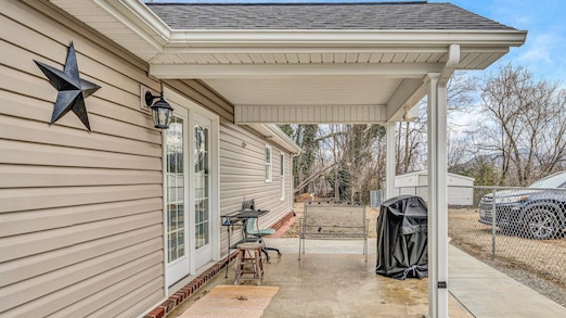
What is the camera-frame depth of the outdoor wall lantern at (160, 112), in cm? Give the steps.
Edge pixels: (148, 90), (163, 129)
Actual span across the line of sight ≈ 36.5 cm
Span in the image = √((163 − 148)² + (129 − 90)²) = 42 px
Focal length ≈ 340 px
Distance from the camera = focal length × actual span / span in the image = 340 × 36.5 / 42 = 295.5 cm
